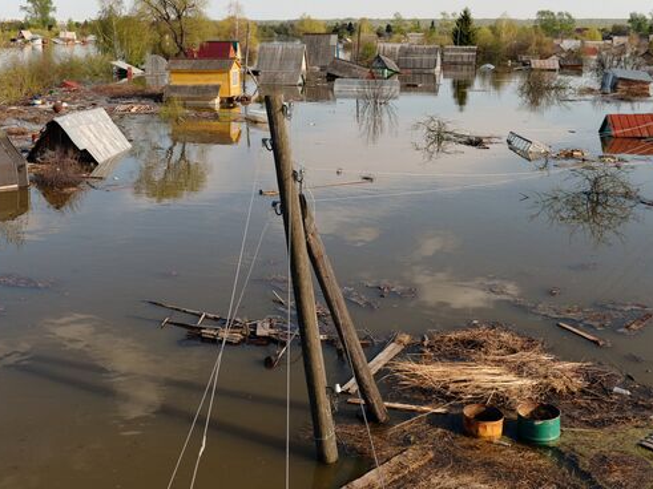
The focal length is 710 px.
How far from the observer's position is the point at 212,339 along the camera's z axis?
509 inches

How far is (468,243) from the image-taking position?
19.0 m

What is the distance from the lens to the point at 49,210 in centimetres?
2227

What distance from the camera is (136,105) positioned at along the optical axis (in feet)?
157

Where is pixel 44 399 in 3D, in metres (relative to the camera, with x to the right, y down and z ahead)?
(-4.43, 2.44, 11.00)

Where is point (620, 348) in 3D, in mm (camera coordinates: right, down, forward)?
(5183, 1845, 12885)

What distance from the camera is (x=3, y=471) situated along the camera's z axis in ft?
30.4

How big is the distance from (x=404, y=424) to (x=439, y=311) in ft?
14.5

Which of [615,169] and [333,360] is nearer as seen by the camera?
[333,360]

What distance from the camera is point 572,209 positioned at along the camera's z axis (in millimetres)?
22323

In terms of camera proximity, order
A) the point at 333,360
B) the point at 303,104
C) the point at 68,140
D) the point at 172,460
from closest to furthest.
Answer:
the point at 172,460 → the point at 333,360 → the point at 68,140 → the point at 303,104

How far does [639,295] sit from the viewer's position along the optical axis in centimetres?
1541

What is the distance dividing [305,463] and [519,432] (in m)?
2.98

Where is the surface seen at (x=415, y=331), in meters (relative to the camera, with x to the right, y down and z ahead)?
(1.67, 1.64, 13.52)

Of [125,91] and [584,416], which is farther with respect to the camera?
[125,91]

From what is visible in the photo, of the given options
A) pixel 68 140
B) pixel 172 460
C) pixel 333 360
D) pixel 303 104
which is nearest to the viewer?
pixel 172 460

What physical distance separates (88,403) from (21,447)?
1326mm

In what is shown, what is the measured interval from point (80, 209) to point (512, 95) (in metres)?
42.5

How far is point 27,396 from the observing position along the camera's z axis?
1105 cm

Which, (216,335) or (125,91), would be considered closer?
(216,335)

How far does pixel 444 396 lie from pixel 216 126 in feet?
102

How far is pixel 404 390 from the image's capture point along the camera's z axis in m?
11.4

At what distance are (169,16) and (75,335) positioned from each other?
59.3 meters
